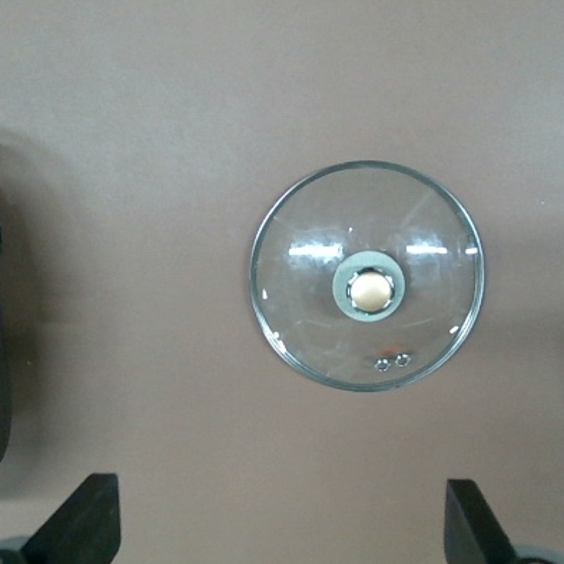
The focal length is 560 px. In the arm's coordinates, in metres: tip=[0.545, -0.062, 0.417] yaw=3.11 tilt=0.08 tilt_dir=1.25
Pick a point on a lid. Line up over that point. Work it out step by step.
Lid: at (365, 261)
Spot straight below the gripper: (317, 292)
Gap right in the picture ~ 0.048 m
Gap up in the picture ~ 0.036 m
Picture right, in the arm's axes = (cos(yaw), sin(yaw)) = (cos(3.11), sin(3.11)) = (-1.000, 0.032)
Picture up, in the arm's axes = (-sin(yaw), cos(yaw)) = (-0.032, -1.000)
Move = gap right * picture right + gap up * picture up = 0.048 * (-1.000, 0.032) + 0.036 * (-0.032, -1.000) = (-0.049, -0.034) m
Goal = tip + move = (0.545, -0.062) + (-0.049, -0.034) = (0.496, -0.096) m
Distance to move = sqrt((-0.049)**2 + (-0.034)**2) = 0.060 m
Already lined up (within 0.02 m)? 0.060 >= 0.02, so no
